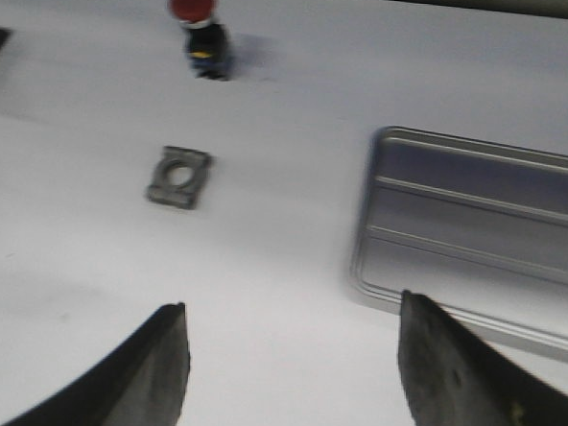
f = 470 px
Operator: Depth to pixel (145, 36), please. Use centimeters. Round it. Don't use digits.
Robot: forty-eight centimetres
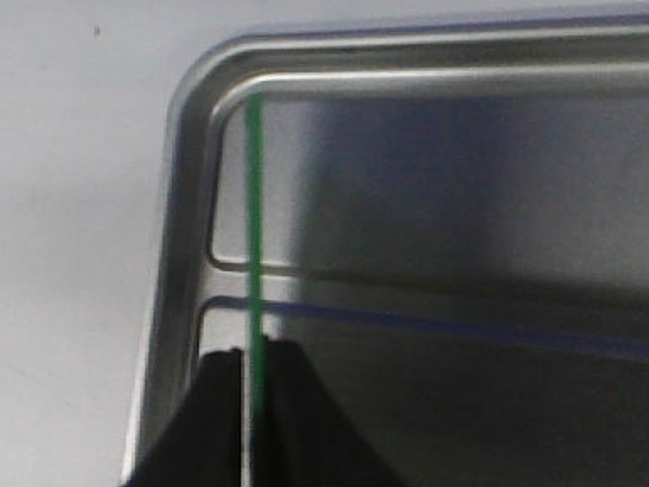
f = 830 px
Operator: Depth to pixel (132, 435), please. Use centimeters. Round it. Don't use digits.
Robot: eighteen centimetres
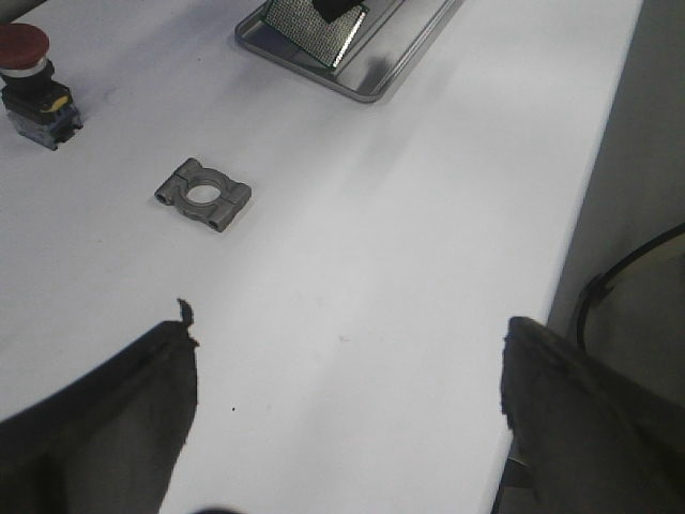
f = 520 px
Operator: Depth to pixel (112, 40), please. Use centimeters. Round it. Don't use digits.
Robot: forty-five centimetres
